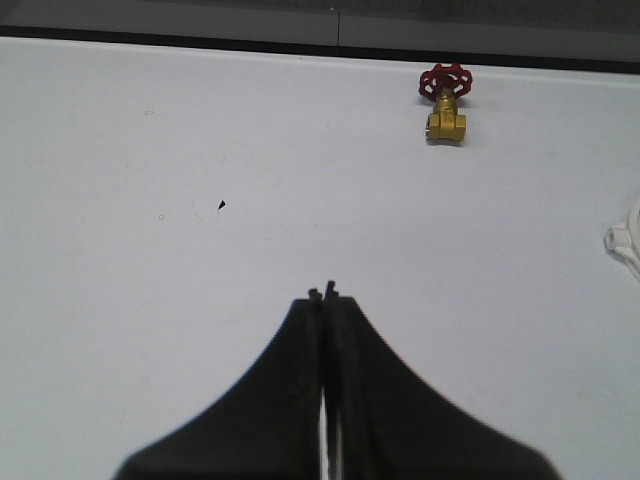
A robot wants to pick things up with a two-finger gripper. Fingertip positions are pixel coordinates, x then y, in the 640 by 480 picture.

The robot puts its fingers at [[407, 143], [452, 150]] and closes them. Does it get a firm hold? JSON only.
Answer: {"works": false, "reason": "misses"}

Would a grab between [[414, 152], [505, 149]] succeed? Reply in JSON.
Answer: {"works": false, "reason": "misses"}

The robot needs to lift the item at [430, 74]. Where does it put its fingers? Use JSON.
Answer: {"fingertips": [[422, 105], [465, 109]]}

